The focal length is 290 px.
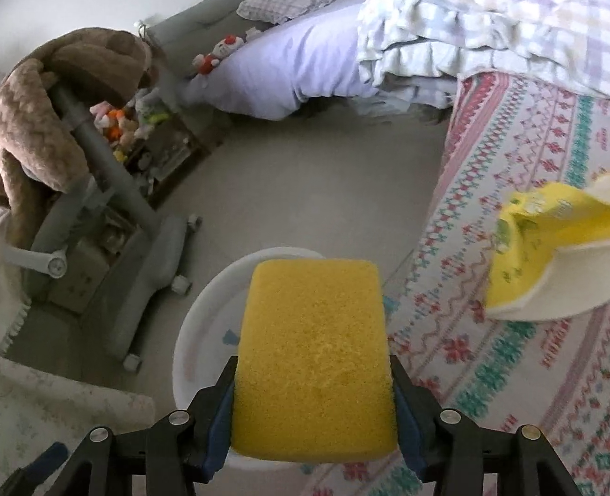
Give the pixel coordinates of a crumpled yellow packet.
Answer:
(564,250)

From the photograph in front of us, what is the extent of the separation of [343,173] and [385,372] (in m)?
0.74

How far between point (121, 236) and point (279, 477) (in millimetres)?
1426

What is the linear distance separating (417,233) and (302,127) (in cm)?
73.6

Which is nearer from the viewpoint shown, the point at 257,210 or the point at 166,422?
the point at 166,422

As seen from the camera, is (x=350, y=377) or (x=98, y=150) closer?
(x=350, y=377)

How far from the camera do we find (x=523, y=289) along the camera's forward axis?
0.323 ft

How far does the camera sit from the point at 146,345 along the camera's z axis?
79.2 centimetres

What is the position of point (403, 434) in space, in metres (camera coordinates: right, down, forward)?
(0.031, 0.058, 0.073)

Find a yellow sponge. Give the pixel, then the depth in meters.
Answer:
[312,353], 0.101 meters

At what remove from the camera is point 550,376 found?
0.313 feet

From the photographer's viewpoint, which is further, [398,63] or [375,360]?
[398,63]

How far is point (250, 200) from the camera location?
0.94 meters

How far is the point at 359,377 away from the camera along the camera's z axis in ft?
0.31

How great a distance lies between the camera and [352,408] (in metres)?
0.09

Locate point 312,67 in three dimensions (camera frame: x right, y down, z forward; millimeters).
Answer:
(14, -433, 588)

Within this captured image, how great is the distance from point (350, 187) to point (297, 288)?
652 millimetres

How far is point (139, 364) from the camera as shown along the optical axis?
755 mm

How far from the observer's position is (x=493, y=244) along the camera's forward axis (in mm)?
154
